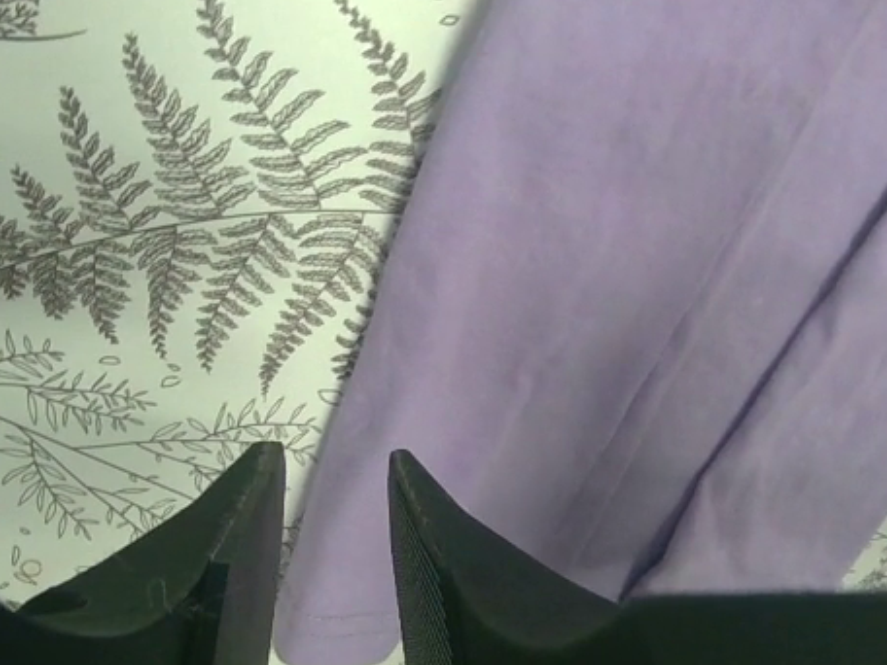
Q1. distance from fingertips to the lavender cloth seen at 699,82? Use m.
A1. about 0.145 meters

